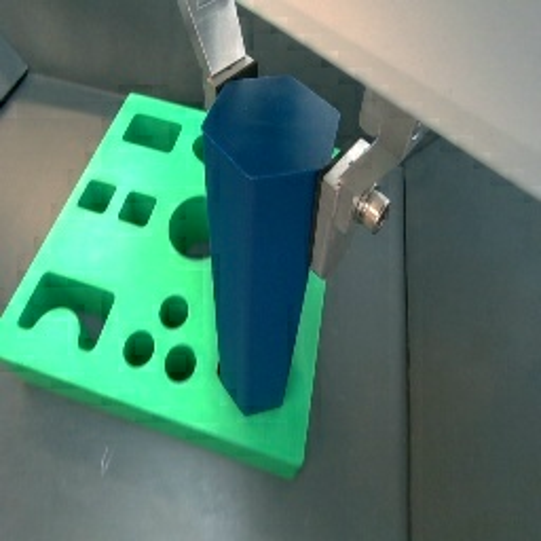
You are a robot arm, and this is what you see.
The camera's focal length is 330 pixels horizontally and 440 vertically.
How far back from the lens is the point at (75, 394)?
25.0 cm
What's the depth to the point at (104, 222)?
28.0 cm
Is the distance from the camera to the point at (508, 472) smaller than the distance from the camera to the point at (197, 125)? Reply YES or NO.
YES
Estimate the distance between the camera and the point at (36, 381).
25.5 cm
